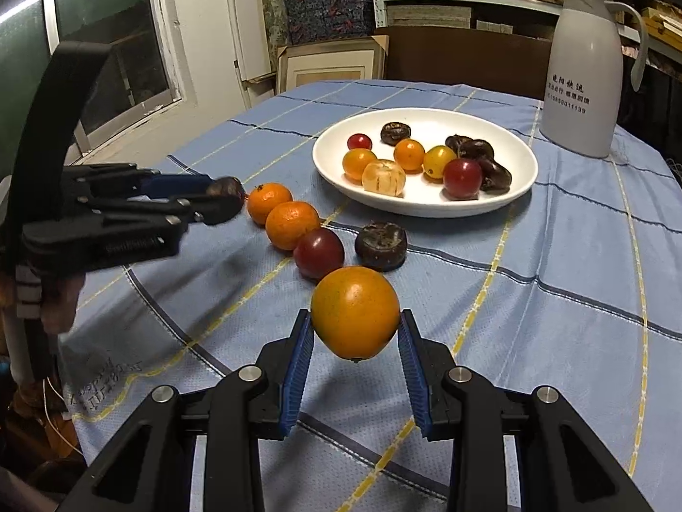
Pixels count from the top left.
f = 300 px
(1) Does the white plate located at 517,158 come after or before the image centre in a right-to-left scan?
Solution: before
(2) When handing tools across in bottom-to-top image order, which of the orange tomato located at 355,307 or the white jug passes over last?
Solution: the white jug
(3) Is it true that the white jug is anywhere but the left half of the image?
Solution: yes
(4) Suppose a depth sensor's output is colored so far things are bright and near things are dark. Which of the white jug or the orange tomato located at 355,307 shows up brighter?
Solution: the white jug
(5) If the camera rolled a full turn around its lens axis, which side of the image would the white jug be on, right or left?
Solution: right
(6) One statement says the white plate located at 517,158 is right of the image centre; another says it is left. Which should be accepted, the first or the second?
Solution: the first
